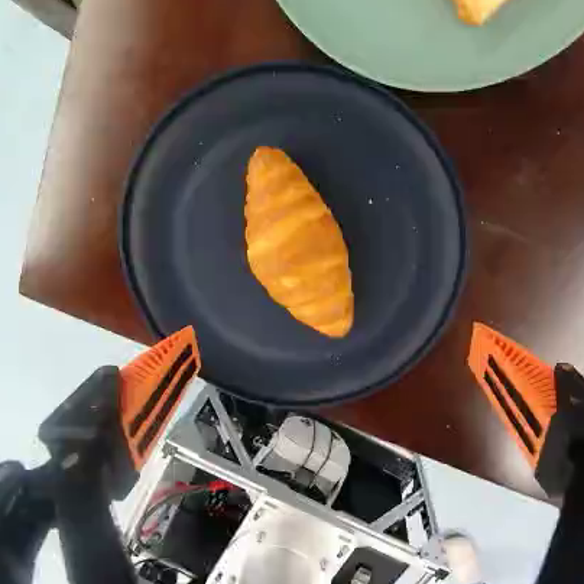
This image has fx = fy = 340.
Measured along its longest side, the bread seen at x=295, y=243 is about twelve centimetres.
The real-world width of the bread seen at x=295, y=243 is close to six centimetres.
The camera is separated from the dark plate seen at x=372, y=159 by twenty-four centimetres.
